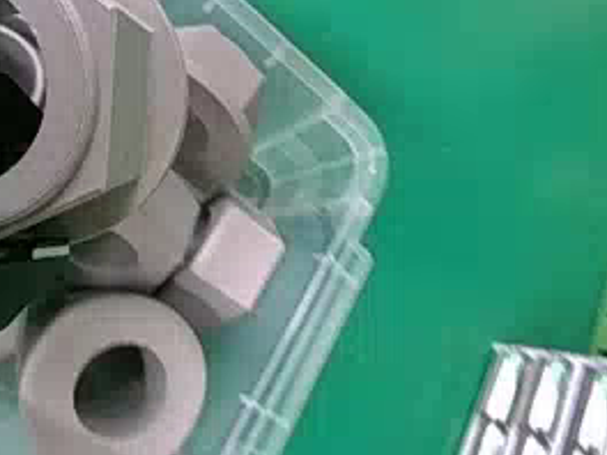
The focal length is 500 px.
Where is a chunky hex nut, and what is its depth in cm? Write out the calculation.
Position in the image: (214, 290)
Edges: (196, 253), (263, 290)
Size in the image = sqrt((263 - 196)^2 + (290 - 253)^2) = 77 px
True size ≈ 5.0 cm
Depth = focal length * true size / size in the image = 500 * 5.0 / 77 = 32.5 cm
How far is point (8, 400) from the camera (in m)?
0.31
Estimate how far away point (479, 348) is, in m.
0.53
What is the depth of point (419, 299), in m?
0.50
